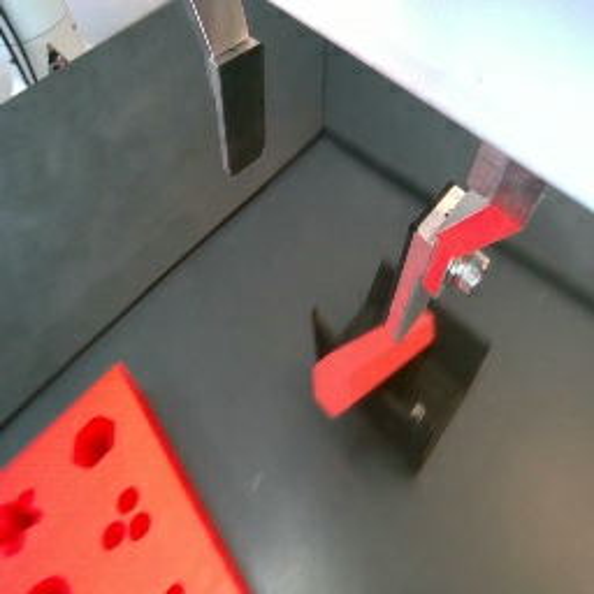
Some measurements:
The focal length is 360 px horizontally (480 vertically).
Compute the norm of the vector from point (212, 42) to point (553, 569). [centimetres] 34.6cm.
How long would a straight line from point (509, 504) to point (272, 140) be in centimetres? 42.0cm.
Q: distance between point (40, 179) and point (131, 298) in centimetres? 13.6cm.
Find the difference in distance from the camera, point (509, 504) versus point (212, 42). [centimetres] 15.6cm.
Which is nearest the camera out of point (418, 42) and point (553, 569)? Point (418, 42).
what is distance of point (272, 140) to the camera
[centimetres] 51.4cm.
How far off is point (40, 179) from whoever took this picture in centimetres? 40.0cm.
